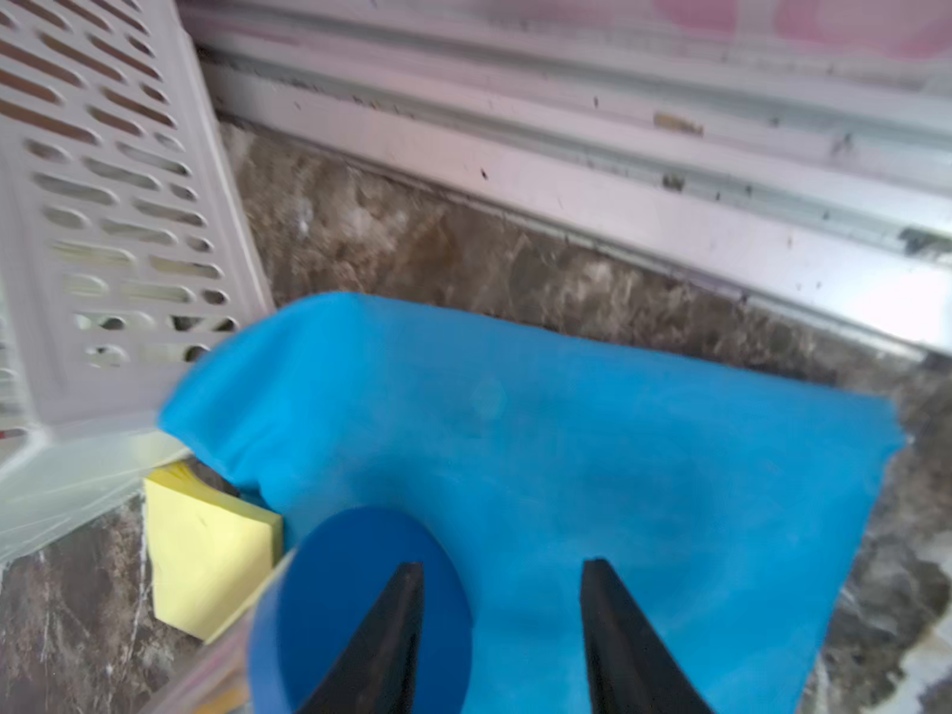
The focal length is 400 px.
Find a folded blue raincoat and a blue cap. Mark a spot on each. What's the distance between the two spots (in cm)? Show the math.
Folded blue raincoat: pixel (610, 444), depth ~ 12.4 cm
Blue cap: pixel (362, 587), depth ~ 12.0 cm
Offset across the image ~ 8.5 cm
Depth offset = 12.4 - 12.0 = 0.4 cm
Total distance = sqrt(offset across the image**2 + depth offset**2) = sqrt(8.5**2 + 0.4**2) = 8.5 cm
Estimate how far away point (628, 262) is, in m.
0.136
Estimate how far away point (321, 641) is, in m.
0.105
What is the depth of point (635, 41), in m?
0.150
